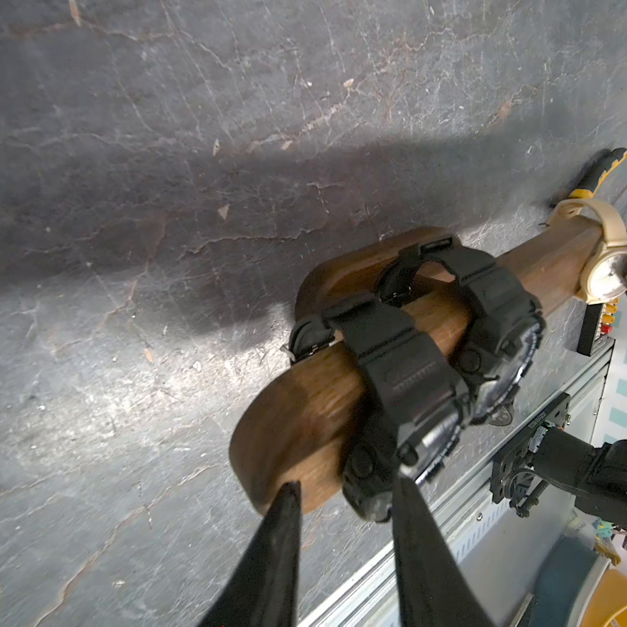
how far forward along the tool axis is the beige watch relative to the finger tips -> 144 millimeters
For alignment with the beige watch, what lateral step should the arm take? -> 164 millimeters to the right
